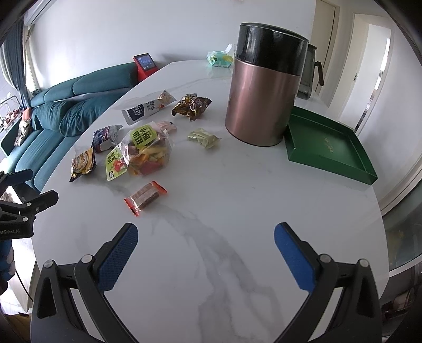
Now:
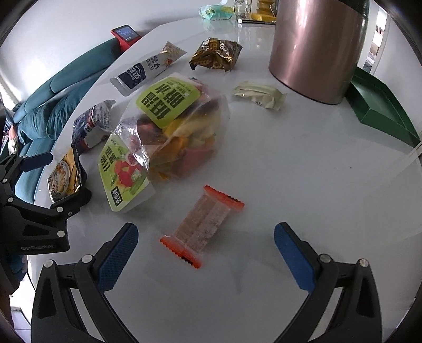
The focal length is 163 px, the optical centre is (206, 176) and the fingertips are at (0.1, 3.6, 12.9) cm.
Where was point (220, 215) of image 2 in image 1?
[152, 192]
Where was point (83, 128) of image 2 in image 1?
[100, 138]
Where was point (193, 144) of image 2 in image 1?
[151, 159]
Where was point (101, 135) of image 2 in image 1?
[110, 145]
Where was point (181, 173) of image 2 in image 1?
[143, 172]
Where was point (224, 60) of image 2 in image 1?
[192, 112]
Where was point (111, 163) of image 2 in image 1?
[112, 160]
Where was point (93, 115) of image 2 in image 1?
[108, 132]
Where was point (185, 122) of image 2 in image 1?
[147, 148]
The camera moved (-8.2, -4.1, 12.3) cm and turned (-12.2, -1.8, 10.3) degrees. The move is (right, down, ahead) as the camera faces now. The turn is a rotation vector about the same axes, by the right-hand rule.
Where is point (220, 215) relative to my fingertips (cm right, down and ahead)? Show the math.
In image 1: (152, 192)
Lens distortion: small
Without the rotation = (152, 192) rotated by (12.2, 1.8, -10.3) degrees = (158, 166)
Disparity in x = 158 − 220 = -62 px
Pixels from centre = 158 − 206 = -48 px
Depth = (focal length × move right − pixels from centre × move ahead) / disparity = (163 × (-8.2) − (-48) × 12.3) / (-62) = (-1336.6 − (-590.4)) / (-62) = -746.2 / (-62) = 12.0 cm
Right of the camera = (x − centre x) × depth / focal length = (220 − 206) × 12.0 / 163 = 1.0 cm
Down from the camera = (y − centre y) × depth / focal length = (215 − 176) × 12.0 / 163 = 2.9 cm
From the fingertips = (right, down, depth) − fingertips = (1.0, 2.9, 12.0) − (0.1, 3.6, 12.9) = (0.9, -0.7, -0.9) cm
Between the fingers? yes
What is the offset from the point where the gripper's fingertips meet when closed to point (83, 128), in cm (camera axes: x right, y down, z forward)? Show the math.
In image 1: (100, 138)
Lens distortion: too large to triangulate
Depth by eye ≈ 14.9 cm
Right of the camera ≈ -15.1 cm
Down from the camera ≈ -5.9 cm
From the fingertips = (right, down, depth) − fingertips = (-15.1, -5.9, 14.9) − (0.1, 3.6, 12.9) = (-15.2, -9.5, 2.0) cm
Between the fingers? no
